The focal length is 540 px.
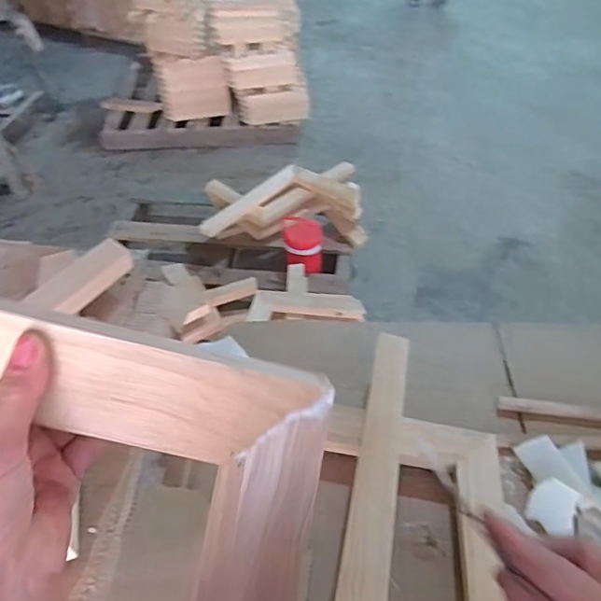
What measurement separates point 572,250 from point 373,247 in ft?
2.214

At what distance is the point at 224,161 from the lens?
7.685 feet

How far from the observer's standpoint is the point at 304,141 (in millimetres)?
2406

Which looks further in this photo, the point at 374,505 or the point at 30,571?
the point at 374,505

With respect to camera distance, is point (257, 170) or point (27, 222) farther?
point (257, 170)

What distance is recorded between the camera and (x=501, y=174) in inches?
87.96

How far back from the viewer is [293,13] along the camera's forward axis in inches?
99.64

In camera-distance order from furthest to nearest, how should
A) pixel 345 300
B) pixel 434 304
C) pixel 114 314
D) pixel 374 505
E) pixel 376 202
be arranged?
pixel 376 202
pixel 434 304
pixel 345 300
pixel 114 314
pixel 374 505

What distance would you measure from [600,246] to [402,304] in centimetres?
69.5

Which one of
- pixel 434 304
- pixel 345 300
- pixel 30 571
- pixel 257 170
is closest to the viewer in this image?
pixel 30 571

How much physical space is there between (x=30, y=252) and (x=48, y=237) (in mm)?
1310

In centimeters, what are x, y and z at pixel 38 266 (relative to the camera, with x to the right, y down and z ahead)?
(-37.4, -4.9, 77.2)

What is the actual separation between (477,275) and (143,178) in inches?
54.55

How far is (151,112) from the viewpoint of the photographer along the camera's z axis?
7.976 feet

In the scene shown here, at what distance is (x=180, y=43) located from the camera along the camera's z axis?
219.1cm

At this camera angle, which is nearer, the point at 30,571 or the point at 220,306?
the point at 30,571

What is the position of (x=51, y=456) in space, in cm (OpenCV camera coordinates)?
(-13.4, 8.4, 29.1)

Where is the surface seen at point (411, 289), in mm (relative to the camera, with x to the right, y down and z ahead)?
(375, -36, 1836)

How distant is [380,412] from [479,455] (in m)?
0.138

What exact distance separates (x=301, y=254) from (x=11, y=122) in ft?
5.158

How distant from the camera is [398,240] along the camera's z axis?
191.6cm

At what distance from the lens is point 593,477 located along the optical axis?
0.714 m

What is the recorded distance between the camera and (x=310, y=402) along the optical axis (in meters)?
0.294
